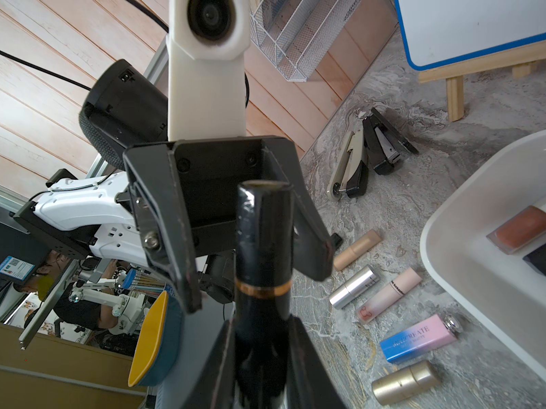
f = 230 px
Operator: Which is closest to the camera between the spot at pixel column 292, row 39 and the spot at pixel column 245, row 40?
Robot: the spot at pixel column 245, row 40
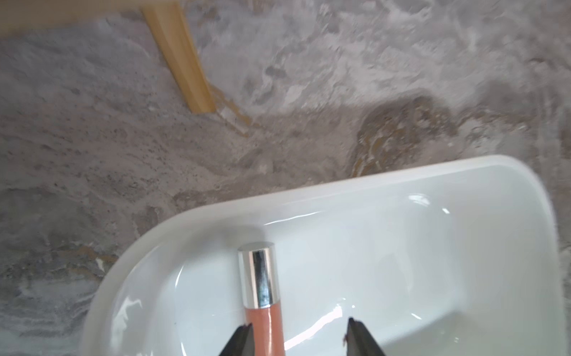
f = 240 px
Operator: Which is closest to the camera between the spot at pixel column 504, row 334 and the spot at pixel column 65, row 210?
Robot: the spot at pixel column 65, row 210
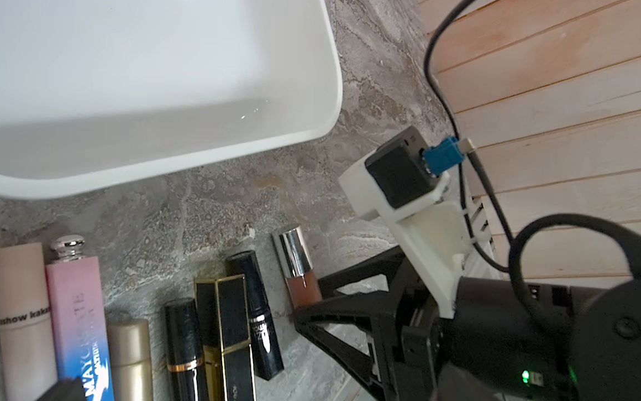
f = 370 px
Operator: Which is closest to the camera between the spot at pixel column 24, row 66 and the spot at pixel column 187, row 103?
Robot: the spot at pixel column 24, row 66
